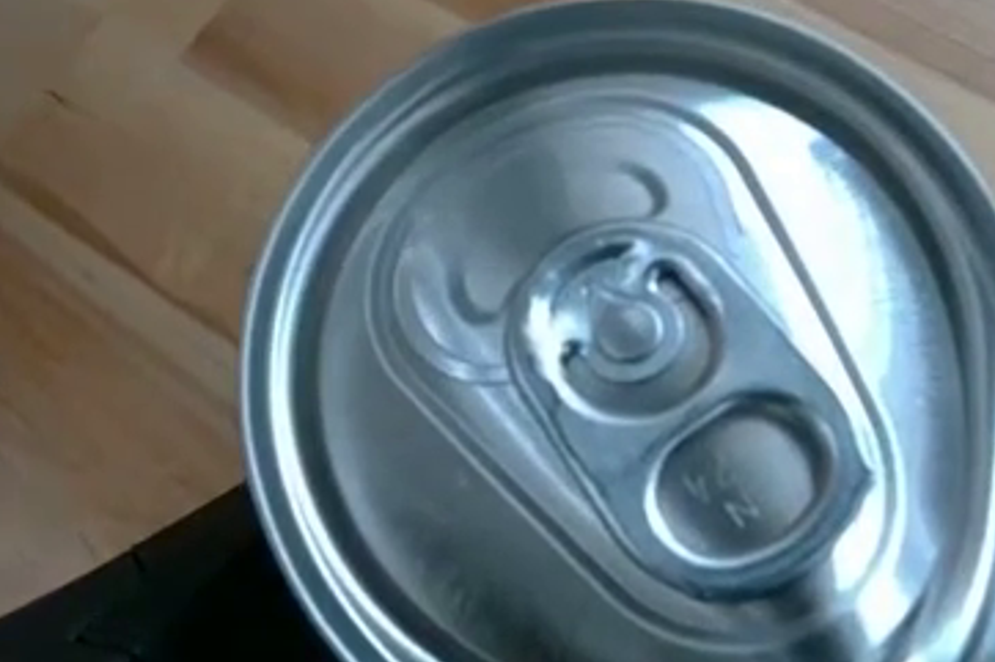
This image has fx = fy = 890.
the silver-topped canned beverage depth value = 7.4 centimetres.
